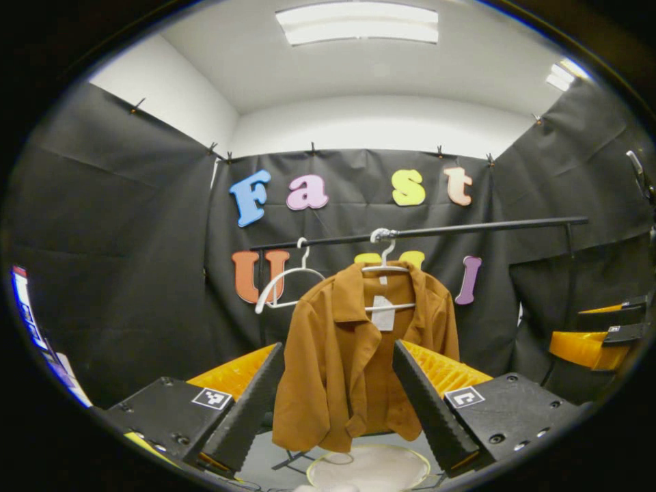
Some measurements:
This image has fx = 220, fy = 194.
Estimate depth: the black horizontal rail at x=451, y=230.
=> Depth: 0.354m.
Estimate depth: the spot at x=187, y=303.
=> Depth: 0.855m.
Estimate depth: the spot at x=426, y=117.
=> Depth: 1.415m.
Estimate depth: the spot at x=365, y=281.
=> Depth: 0.436m.
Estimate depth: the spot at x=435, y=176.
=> Depth: 0.996m.
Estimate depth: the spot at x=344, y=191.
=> Depth: 1.052m.
